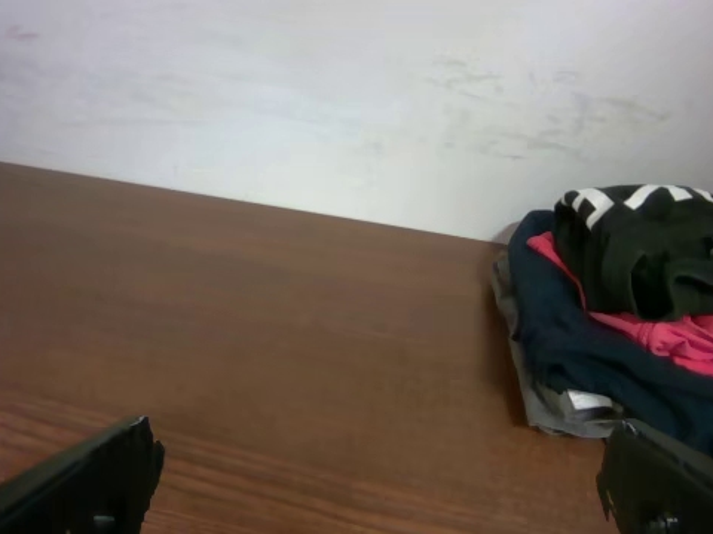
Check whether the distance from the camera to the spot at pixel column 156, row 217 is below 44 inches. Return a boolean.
true
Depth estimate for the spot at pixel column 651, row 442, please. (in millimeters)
78 millimeters
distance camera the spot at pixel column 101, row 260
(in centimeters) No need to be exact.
49 centimeters
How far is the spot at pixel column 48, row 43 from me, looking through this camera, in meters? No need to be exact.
0.61 meters
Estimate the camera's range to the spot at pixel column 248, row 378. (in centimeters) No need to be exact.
36 centimeters
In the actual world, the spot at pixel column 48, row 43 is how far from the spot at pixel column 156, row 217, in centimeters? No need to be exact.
26 centimeters
